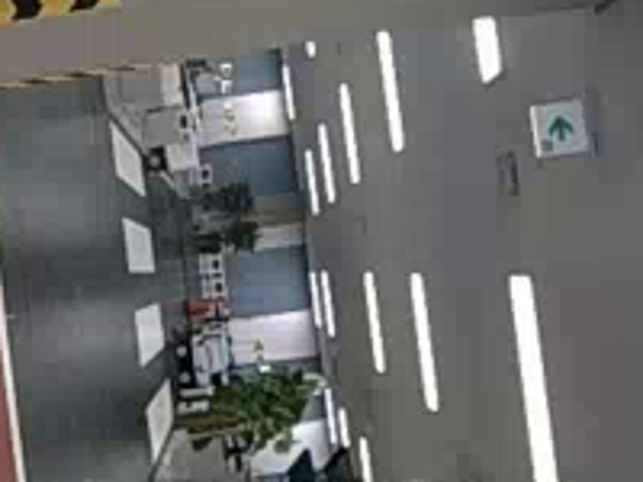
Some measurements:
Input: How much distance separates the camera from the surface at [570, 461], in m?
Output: 3.949m
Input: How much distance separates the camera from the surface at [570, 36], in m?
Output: 3.389m
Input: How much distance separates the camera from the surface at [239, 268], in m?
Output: 10.078m
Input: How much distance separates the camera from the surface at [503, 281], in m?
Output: 4.595m
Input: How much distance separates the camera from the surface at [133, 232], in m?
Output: 7.160m
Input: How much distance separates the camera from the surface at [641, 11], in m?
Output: 2.853m
